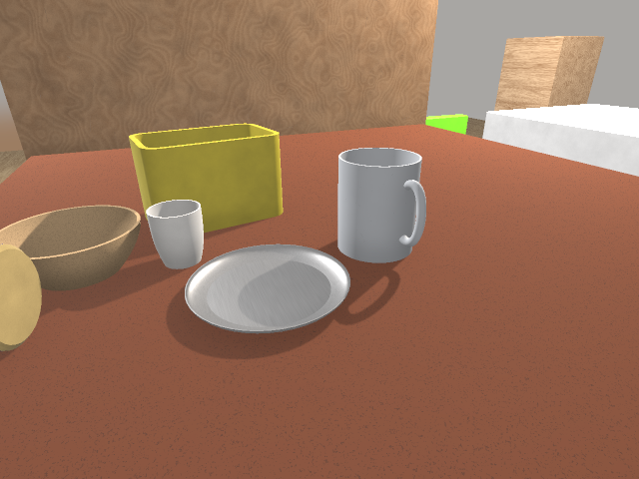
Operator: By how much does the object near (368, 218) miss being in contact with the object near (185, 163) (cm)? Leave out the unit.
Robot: 11.9
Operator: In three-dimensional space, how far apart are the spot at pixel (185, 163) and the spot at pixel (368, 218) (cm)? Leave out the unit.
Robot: 23.8
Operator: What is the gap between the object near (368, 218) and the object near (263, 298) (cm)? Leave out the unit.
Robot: 3.2
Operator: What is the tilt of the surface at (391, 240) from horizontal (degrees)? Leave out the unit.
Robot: 90
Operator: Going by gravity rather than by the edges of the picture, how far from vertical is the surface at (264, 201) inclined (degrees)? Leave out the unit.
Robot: 0
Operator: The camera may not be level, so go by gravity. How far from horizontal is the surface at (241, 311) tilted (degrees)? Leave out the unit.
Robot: 0
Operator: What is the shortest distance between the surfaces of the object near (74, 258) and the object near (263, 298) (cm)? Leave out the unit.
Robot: 7.7
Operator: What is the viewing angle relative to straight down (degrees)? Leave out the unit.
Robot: 65
